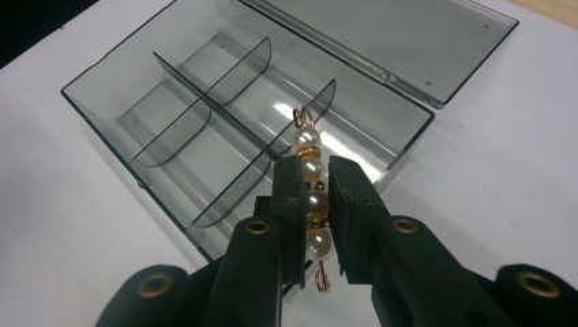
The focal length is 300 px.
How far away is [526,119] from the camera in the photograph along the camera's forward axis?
0.18m

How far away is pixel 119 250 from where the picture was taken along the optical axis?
18.5 centimetres

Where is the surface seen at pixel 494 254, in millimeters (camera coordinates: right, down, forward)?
(108, 48, 154)

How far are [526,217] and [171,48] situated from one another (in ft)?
0.83

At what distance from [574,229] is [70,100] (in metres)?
0.29

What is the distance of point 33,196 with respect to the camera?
209mm

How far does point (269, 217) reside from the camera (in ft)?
0.25

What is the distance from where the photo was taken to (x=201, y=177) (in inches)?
7.67

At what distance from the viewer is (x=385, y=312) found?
2.64 inches

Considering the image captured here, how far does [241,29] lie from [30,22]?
230mm

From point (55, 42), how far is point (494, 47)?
0.36 m

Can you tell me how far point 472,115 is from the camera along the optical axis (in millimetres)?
187

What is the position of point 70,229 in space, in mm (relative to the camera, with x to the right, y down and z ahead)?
(-145, 44, 195)

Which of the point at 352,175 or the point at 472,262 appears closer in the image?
the point at 352,175

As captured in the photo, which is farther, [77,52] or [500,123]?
[77,52]

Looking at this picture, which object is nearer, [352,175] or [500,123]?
[352,175]

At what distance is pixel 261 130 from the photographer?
202mm
